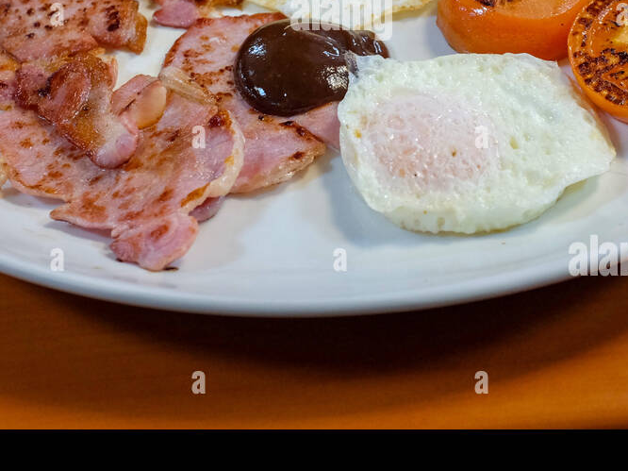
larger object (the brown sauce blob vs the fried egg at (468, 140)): the fried egg
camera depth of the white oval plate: 15.5 inches
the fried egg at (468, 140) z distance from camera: 15.4 inches
